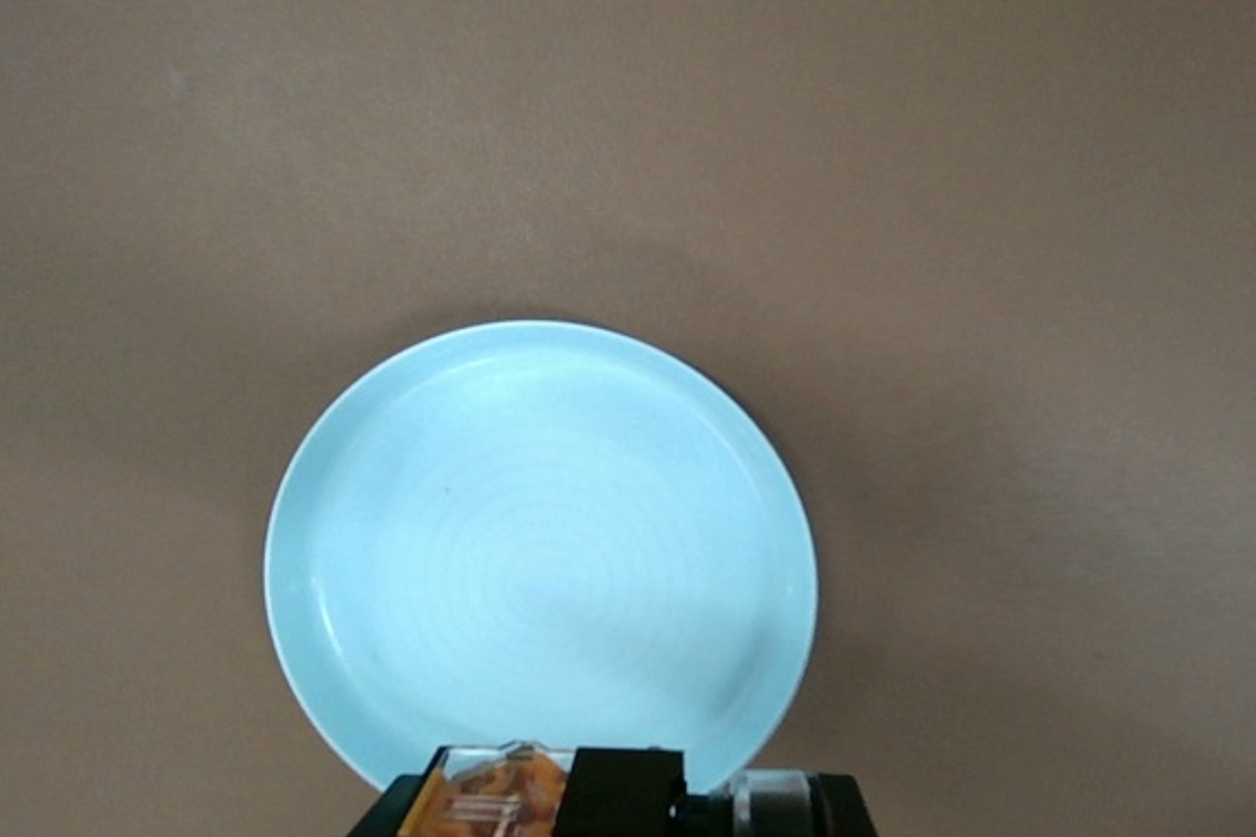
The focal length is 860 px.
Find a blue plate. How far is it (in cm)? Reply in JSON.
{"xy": [539, 537], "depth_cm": 29.7}
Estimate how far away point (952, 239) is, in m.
0.282
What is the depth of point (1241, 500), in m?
0.304
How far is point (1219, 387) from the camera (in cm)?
29.4
